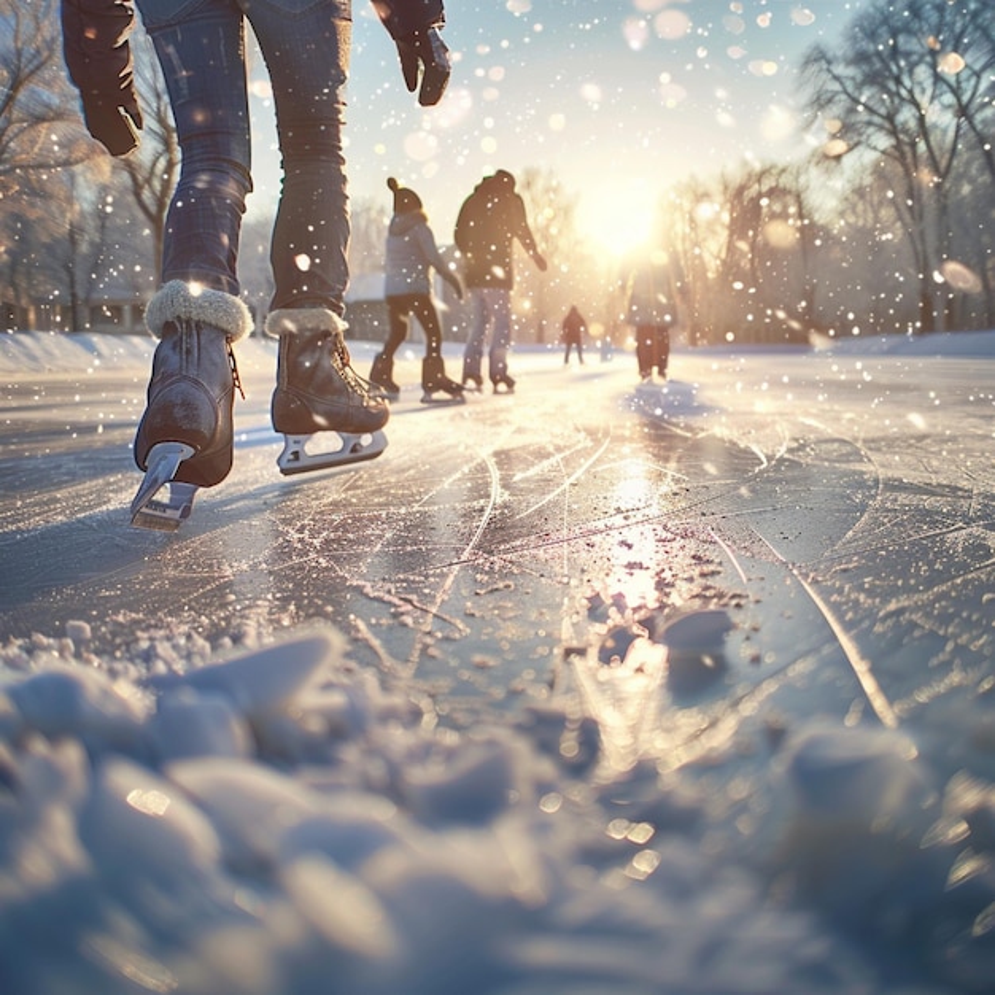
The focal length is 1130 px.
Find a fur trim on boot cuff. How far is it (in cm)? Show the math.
Pixel: (197, 310)
Endpoints: (148, 302), (251, 317)
Span in pixels = √((251 - 148)² + (317 - 302)²) = 104 px
True span ≈ 14.1 cm
Distance from the camera = focal length · true span / span in pixels = 1130 · 14.1 / 104 = 153.2 cm
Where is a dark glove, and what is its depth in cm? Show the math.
Pixel: (428, 64)
Endpoints: (422, 32), (431, 105)
Span in pixels = √((431 - 422)² + (105 - 32)²) = 74 px
True span ≈ 12.1 cm
Distance from the camera = focal length · true span / span in pixels = 1130 · 12.1 / 74 = 184.8 cm
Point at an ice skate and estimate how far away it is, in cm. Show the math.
Pixel: (188, 401)
Endpoints: (166, 528), (204, 290)
Span in pixels = √((204 - 166)² + (528 - 290)²) = 241 px
True span ≈ 32.0 cm
Distance from the camera = focal length · true span / span in pixels = 1130 · 32.0 / 241 = 150.0 cm
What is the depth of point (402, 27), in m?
1.805
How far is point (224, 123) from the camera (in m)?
1.629
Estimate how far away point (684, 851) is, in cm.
84.7
